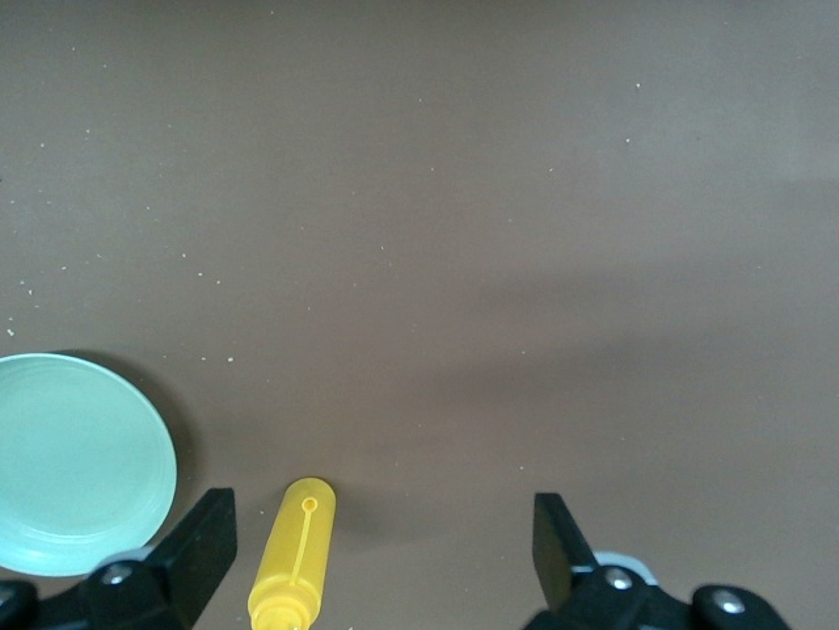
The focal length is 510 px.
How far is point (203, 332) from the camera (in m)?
0.434
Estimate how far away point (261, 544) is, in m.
0.476
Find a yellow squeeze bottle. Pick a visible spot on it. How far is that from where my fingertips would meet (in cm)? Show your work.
Where the fingertips would meet: at (389, 502), depth: about 16.4 cm
Yellow squeeze bottle: at (283, 603), depth: about 32.3 cm
Forward = object depth - fingertip depth = 32.3 - 16.4 = 15.9 cm
Right of the fingertips: about -7.9 cm
Down from the fingertips: about 12.4 cm
Straight-line distance = sqrt(forward^2 + right^2 + down^2) = sqrt(15.9^2 + (-7.9)^2 + 12.4^2) = 21.7 cm
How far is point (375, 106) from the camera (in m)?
0.415
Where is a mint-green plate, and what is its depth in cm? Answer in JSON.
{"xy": [88, 471], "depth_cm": 44.0}
